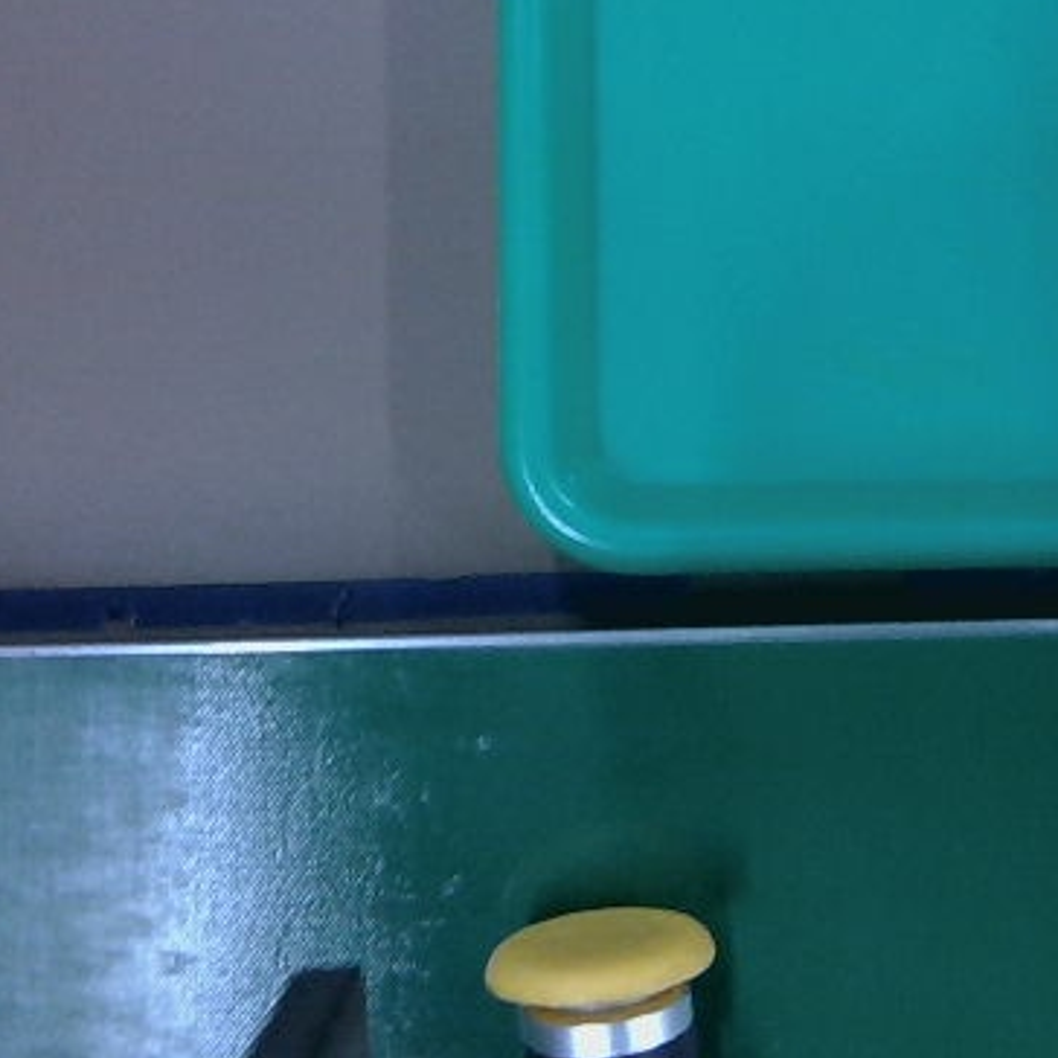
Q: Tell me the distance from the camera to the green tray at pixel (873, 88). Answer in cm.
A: It's roughly 32.2 cm from the lens.
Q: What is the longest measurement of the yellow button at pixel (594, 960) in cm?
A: It's about 3.8 cm long.
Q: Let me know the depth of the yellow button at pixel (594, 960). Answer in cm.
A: Looks like 22.8 cm.
